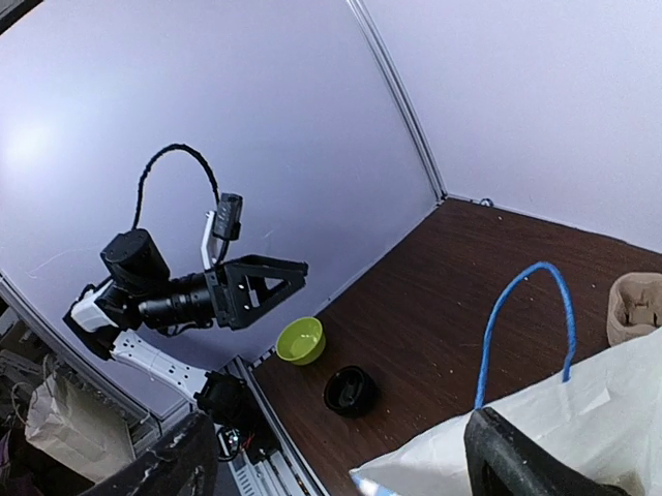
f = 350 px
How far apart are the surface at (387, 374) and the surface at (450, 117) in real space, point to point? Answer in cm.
Approximately 60.0 centimeters.

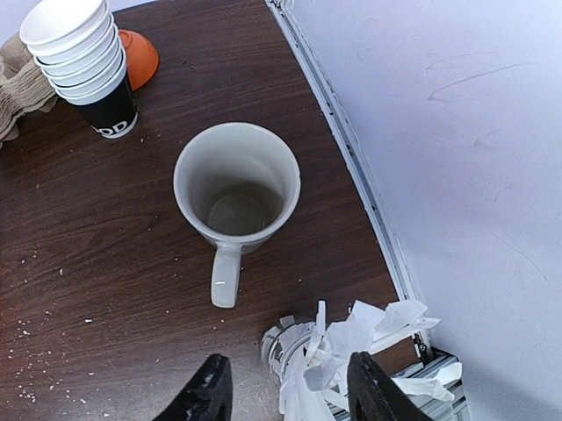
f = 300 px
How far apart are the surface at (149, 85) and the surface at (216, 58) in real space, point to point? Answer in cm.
Approximately 10.9 centimeters.

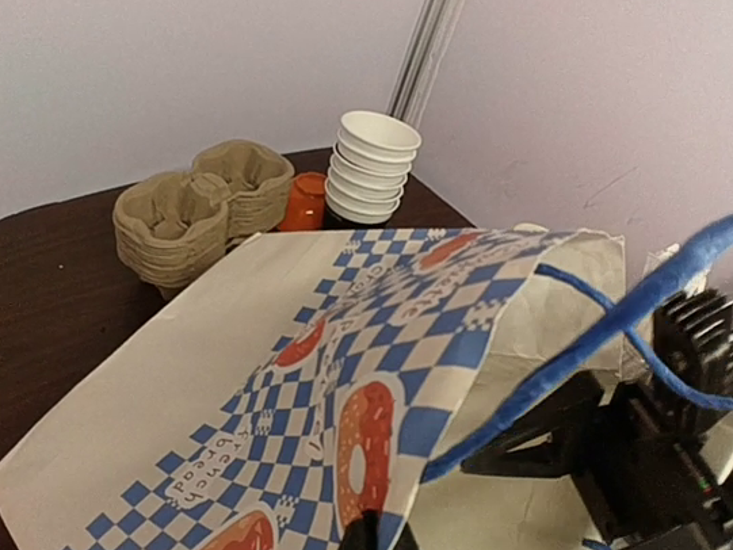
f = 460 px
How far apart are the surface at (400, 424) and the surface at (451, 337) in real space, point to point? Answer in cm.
Approximately 2.4 centimeters.

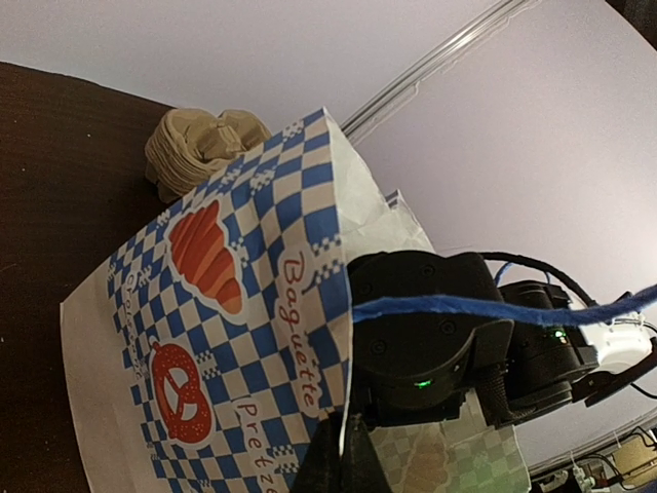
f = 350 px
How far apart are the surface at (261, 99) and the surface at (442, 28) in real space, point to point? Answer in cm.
Approximately 48.5 centimeters.

